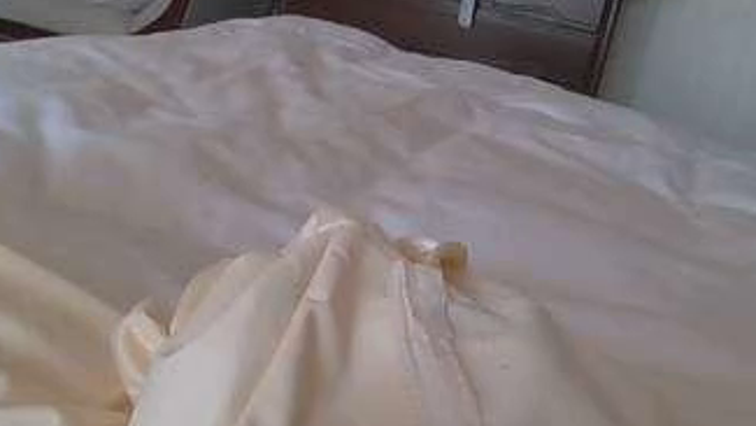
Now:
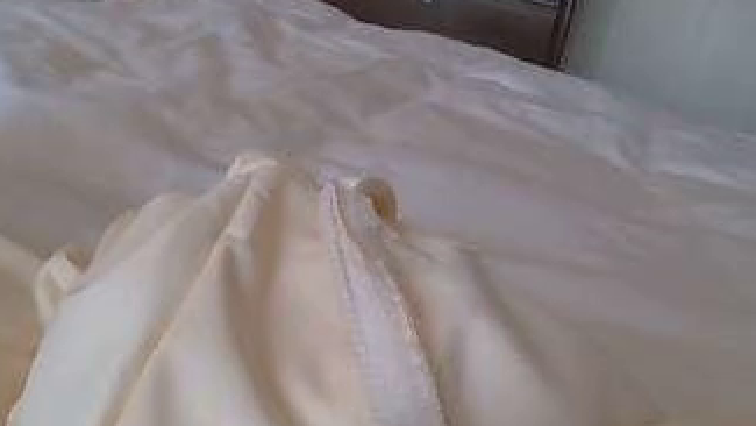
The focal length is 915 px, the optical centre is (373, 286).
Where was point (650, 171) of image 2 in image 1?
[697, 203]
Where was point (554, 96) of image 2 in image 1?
[598, 126]
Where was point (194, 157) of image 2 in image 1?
[250, 197]
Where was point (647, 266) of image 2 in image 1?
[701, 306]
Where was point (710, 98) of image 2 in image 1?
[751, 122]
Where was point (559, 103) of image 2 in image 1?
[602, 133]
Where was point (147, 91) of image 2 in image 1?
[202, 130]
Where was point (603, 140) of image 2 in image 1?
[649, 172]
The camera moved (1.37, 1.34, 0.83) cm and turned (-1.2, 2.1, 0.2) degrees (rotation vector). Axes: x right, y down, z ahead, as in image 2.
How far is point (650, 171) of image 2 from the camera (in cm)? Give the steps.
Same point in image 1: (697, 203)
Lens distortion: small
Without the rotation = (697, 203) rotated by (1.2, -2.1, -0.2) degrees = (660, 184)
Disparity in y = 184 - 171 = 13 px
Pixels from centre = 184 - 286 = -102 px
Depth = (focal length * move down - pixels from centre * move ahead) / disparity = (915 * 1.34 - (-102) * 0.83) / 13 = (1226.1 - (-84.66)) / 13 = 1310.76 / 13 = 100.8 cm
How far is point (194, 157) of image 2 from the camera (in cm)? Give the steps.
Same point in image 1: (250, 197)
Lens distortion: small
Without the rotation = (250, 197) rotated by (1.2, -2.1, -0.2) degrees = (215, 178)
Disparity in x = 215 - 194 = 21 px
Pixels from centre = 215 - 373 = -158 px
Depth = (focal length * move right - pixels from centre * move ahead) / disparity = (915 * 1.37 - (-158) * 0.83) / 21 = (1253.55 - (-131.14)) / 21 = 1384.69 / 21 = 65.9 cm
